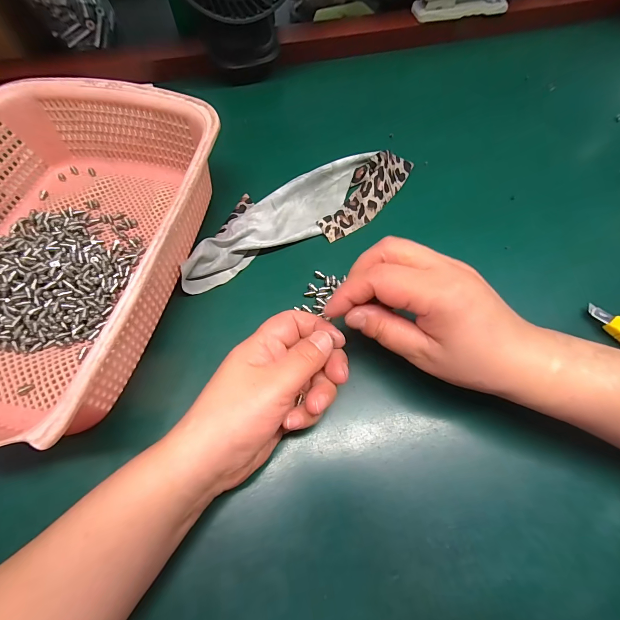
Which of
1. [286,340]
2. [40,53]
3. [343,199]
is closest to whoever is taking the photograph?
[286,340]

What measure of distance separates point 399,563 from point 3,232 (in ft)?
1.352

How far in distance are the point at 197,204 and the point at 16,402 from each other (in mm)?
196

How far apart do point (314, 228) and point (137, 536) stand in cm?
25.0

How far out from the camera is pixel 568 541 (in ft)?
0.658

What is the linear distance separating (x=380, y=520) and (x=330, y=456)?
0.048m

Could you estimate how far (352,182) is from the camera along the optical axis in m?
0.328

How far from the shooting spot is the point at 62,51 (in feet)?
1.364

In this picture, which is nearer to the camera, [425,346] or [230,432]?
[230,432]

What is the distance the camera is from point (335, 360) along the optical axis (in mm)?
208

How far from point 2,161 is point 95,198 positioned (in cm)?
7.5

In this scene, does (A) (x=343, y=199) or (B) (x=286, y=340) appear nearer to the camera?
(B) (x=286, y=340)

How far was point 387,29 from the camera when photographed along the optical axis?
0.440 meters

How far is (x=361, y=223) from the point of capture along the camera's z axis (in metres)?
0.313

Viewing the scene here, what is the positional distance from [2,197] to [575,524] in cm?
51.6

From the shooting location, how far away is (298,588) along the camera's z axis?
0.622 ft

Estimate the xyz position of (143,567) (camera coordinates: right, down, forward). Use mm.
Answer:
(-84, 130, 163)

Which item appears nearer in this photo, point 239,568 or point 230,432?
point 230,432

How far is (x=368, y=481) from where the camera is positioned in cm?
21.6

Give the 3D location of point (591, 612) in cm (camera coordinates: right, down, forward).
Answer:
(16.2, 17.4, 18.6)

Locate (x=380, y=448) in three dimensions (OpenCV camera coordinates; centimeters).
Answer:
(4.9, 9.6, 22.5)

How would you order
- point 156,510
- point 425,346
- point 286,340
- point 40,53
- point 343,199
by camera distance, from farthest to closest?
point 40,53 > point 343,199 > point 286,340 > point 425,346 > point 156,510

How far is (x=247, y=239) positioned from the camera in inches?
11.52
